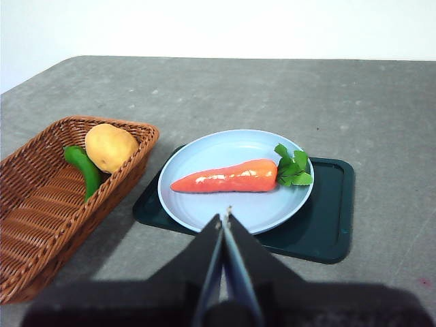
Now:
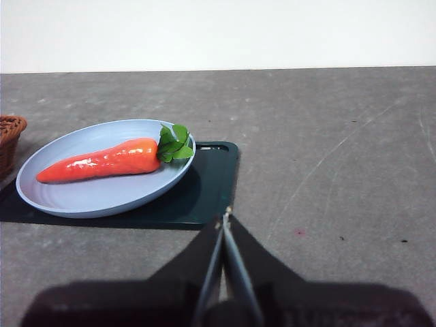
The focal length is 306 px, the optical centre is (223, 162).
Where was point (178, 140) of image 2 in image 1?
[295, 162]
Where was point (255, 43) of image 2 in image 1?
[369, 32]
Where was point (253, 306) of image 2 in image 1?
on the gripper
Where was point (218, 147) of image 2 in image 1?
[332, 166]
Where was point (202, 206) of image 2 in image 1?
[321, 236]
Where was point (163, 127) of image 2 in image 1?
[280, 144]
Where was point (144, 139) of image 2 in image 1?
[264, 160]
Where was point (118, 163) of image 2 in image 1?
[241, 183]
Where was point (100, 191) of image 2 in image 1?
[224, 205]
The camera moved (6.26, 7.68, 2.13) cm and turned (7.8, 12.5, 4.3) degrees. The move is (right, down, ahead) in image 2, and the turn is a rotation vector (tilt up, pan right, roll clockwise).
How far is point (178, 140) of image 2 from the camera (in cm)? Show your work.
In image 1: (295, 162)
Lens distortion: small
Without the rotation = (295, 162) rotated by (-7.8, -12.5, -4.3) degrees = (229, 201)
Shift in y = 201 - 140 = 61 px
Pixels from centre = 201 - 162 = 39 px
Depth = (focal length * move down - pixels from centre * move ahead) / shift = (306 * 7.68 - 39 * 2.13) / 61 = (2350.08 - 83.07) / 61 = 2267.01 / 61 = 37.2 cm
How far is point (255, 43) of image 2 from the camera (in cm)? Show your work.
In image 1: (369, 32)
Lens distortion: small
Without the rotation = (369, 32) rotated by (-7.8, -12.5, -4.3) degrees = (282, 79)
Shift in y = 79 - 43 = 36 px
Pixels from centre = 79 - 162 = -83 px
Depth = (focal length * move down - pixels from centre * move ahead) / shift = (306 * 7.68 - (-83) * 2.13) / 36 = (2350.08 - (-176.79)) / 36 = 2526.87 / 36 = 70.2 cm
